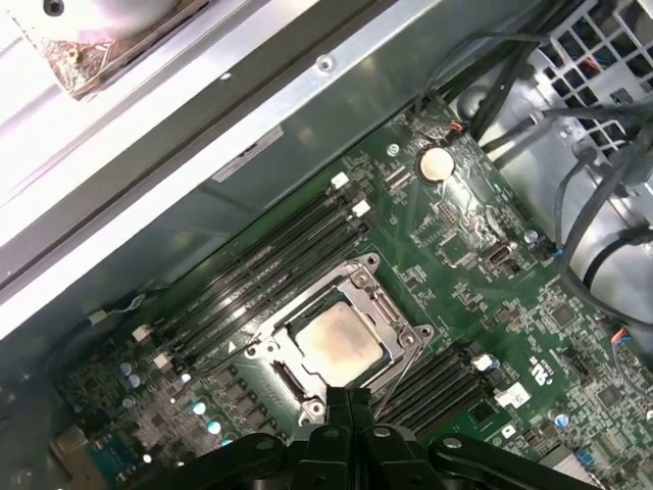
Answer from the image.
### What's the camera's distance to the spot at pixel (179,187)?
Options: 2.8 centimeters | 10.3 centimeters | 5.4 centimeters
10.3 centimeters

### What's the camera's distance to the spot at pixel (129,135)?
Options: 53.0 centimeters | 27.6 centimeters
27.6 centimeters

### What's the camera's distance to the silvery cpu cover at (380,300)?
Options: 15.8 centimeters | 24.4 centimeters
24.4 centimeters

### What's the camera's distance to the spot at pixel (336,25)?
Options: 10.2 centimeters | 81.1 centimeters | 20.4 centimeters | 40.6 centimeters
10.2 centimeters

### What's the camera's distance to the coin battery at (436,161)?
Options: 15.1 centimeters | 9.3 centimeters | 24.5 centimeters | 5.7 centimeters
24.5 centimeters

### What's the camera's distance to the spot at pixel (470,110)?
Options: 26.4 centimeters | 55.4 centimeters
26.4 centimeters

